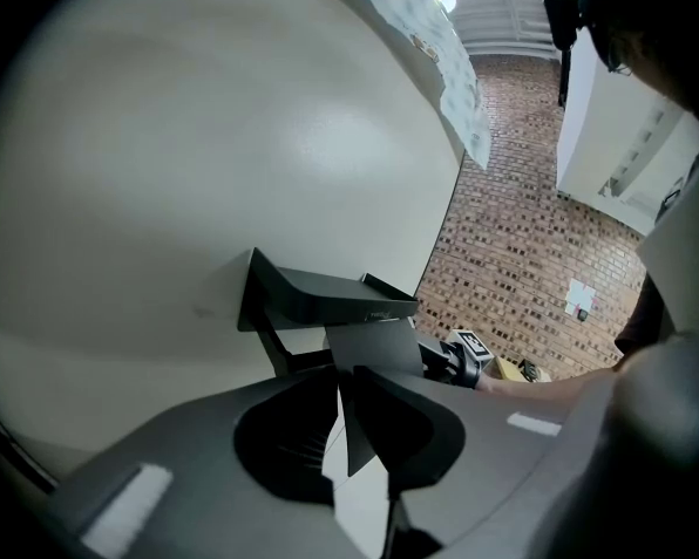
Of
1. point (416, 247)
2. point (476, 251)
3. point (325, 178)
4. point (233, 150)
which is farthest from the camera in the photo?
point (476, 251)

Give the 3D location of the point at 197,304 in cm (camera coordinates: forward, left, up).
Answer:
(13.7, 14.5, -2.3)

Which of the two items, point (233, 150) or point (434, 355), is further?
point (434, 355)

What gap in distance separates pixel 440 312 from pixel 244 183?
81.21 inches

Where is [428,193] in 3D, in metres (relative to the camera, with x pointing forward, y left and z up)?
(0.330, -0.164, 0.178)

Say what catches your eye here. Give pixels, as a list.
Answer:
- holder (323, 292)

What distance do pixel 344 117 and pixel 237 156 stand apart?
12.9 centimetres

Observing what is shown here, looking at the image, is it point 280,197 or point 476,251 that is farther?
point 476,251

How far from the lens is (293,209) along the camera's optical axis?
172 mm

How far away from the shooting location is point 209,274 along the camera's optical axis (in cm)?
13.8

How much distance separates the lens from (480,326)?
1513mm

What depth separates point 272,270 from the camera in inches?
5.27

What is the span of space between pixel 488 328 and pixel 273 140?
2.047 metres

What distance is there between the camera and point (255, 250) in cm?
15.7

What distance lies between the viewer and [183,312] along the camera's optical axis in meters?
0.129

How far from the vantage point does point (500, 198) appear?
5.304 ft

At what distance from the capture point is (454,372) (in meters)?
0.204

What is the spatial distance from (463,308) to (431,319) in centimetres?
37.6
